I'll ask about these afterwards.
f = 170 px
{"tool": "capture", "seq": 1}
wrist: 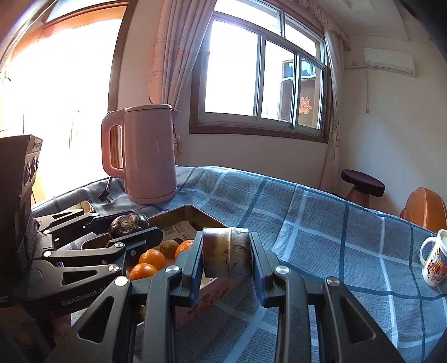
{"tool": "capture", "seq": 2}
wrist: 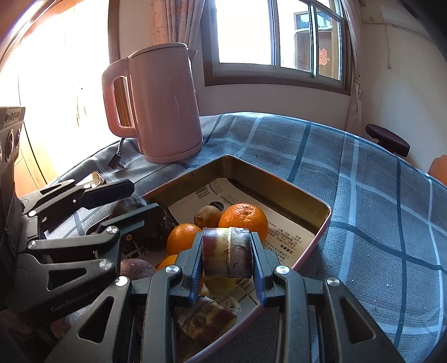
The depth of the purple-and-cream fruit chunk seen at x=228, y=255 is 4 inches.
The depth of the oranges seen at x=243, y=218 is 6 inches.
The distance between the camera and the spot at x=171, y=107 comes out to 11 inches.
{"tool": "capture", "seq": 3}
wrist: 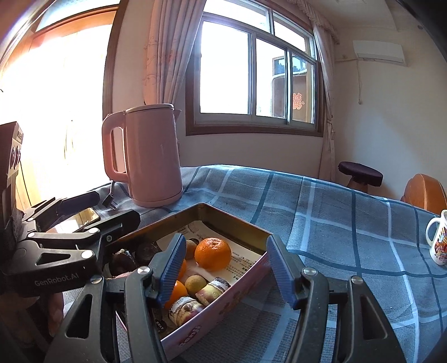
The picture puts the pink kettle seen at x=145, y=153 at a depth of 13 inches.
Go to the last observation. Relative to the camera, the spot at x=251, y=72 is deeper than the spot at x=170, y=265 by 44 inches.
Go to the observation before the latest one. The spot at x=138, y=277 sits 4 inches from the camera.
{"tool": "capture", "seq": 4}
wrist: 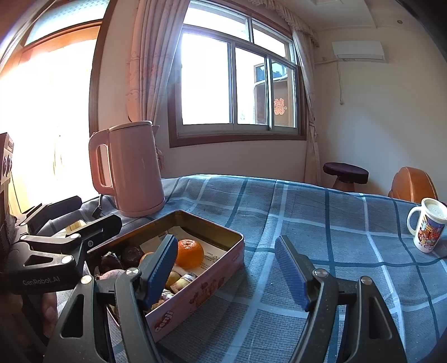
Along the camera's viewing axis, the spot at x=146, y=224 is 10 inches out.
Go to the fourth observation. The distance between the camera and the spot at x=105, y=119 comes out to 31 inches.
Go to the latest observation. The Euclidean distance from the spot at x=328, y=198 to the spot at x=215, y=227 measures 10 inches.
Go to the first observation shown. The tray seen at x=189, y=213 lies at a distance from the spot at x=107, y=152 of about 10 inches.
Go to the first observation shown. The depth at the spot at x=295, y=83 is 56 inches.
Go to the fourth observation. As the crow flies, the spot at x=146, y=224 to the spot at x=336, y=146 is 100 inches.
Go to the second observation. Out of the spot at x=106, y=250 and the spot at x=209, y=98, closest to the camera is the spot at x=106, y=250.
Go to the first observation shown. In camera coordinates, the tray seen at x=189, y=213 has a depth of 12 inches.
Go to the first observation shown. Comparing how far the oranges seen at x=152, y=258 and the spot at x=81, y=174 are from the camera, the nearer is the oranges seen at x=152, y=258.
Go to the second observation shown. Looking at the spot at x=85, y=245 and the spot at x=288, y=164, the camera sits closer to the spot at x=85, y=245.
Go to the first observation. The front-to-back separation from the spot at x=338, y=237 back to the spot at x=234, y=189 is 5 inches.
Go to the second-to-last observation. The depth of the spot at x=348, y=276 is 7 inches.
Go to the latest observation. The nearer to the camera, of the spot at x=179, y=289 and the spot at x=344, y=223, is the spot at x=179, y=289.
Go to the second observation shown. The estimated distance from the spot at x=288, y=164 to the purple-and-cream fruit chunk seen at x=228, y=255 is 9 inches.
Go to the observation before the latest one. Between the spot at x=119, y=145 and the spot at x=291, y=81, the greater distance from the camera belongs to the spot at x=291, y=81.
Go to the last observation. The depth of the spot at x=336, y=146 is 79 inches.
